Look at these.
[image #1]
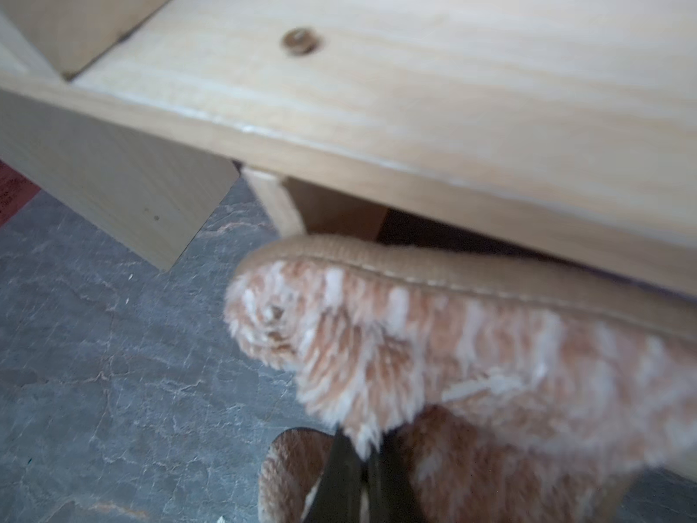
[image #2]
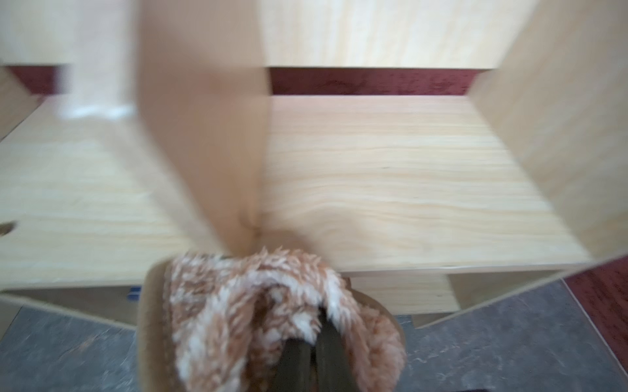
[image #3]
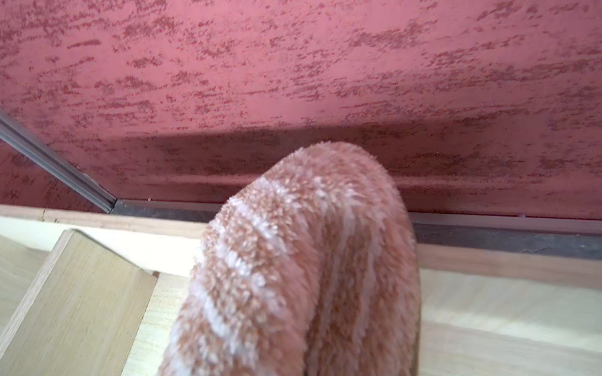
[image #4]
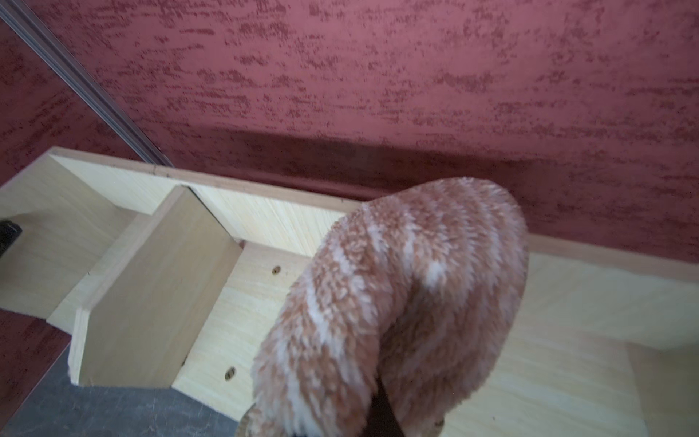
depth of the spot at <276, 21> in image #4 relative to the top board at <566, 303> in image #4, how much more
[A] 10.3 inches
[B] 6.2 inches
B
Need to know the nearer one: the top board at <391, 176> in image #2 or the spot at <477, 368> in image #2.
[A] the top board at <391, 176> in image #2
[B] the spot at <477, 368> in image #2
A
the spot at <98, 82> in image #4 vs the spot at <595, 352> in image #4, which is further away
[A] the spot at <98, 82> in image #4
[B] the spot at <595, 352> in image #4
A
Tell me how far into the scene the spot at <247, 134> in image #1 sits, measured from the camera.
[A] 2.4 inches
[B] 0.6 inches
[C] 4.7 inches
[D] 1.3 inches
A
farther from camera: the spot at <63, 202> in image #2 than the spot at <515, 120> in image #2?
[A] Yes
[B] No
B
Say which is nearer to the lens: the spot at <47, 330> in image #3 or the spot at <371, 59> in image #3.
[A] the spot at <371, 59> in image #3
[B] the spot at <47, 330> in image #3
B
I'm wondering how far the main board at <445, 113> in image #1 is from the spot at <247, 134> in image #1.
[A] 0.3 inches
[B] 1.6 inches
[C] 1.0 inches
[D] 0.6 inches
B
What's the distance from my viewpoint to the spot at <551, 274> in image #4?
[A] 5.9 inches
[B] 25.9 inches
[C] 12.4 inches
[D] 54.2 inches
A
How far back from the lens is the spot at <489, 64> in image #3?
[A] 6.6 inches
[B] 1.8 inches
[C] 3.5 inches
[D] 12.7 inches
D
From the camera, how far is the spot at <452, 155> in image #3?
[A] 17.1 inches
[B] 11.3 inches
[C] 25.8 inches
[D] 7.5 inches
A
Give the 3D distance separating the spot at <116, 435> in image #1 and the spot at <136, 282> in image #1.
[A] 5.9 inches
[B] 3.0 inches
A
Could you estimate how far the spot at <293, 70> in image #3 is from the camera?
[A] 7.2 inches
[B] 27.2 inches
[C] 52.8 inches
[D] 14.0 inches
D
